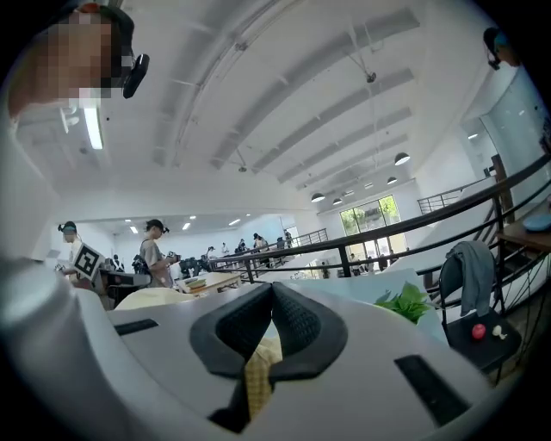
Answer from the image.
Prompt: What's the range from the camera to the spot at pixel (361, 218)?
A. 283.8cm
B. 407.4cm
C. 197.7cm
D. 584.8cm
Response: D

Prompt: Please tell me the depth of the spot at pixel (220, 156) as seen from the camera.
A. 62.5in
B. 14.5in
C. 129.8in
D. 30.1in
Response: C

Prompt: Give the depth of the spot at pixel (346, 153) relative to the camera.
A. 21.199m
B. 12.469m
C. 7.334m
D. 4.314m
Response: D

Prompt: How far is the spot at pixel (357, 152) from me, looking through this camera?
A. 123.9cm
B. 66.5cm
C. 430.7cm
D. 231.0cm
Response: C

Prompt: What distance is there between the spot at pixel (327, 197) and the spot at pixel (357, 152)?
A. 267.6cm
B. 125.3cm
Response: A

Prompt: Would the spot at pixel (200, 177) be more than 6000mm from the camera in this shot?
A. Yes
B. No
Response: B

